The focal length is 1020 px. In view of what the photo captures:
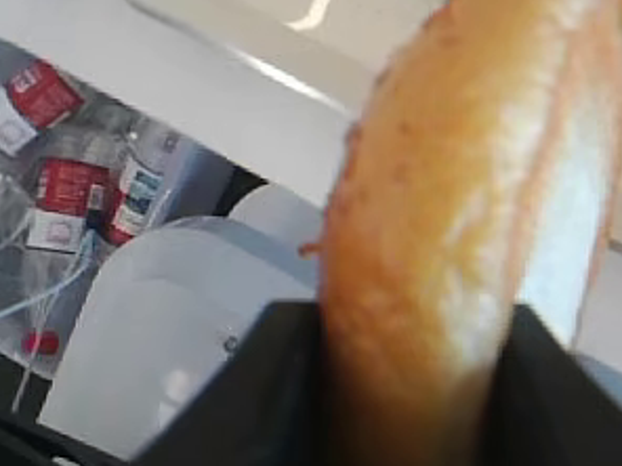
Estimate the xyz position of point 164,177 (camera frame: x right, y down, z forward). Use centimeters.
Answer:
(-14.8, -5.8, 106.4)

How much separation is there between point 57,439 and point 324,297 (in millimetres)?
365

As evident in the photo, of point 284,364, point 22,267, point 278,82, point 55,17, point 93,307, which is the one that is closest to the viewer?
point 284,364

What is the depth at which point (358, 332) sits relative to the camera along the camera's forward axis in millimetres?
107

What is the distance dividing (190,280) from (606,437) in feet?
1.775

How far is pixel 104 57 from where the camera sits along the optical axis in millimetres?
335

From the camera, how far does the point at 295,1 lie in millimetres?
306

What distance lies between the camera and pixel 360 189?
0.363ft

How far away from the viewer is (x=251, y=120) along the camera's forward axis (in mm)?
321

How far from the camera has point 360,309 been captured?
10.6 cm

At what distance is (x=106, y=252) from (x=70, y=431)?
1.504ft

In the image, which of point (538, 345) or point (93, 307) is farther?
point (93, 307)

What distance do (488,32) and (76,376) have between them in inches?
22.91

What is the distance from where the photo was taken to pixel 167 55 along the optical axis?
0.326m

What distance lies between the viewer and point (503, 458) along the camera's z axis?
0.331ft

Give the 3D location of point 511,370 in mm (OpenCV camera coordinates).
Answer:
(20, 13, 100)

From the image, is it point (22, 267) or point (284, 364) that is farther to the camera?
point (22, 267)

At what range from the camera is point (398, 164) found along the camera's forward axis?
107mm

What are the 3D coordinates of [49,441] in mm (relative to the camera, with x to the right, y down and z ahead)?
(-107, 86, 444)

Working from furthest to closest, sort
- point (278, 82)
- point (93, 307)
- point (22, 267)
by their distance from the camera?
point (22, 267) > point (93, 307) > point (278, 82)

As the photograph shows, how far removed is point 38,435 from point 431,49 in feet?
1.187

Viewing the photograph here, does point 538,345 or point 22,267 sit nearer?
point 538,345
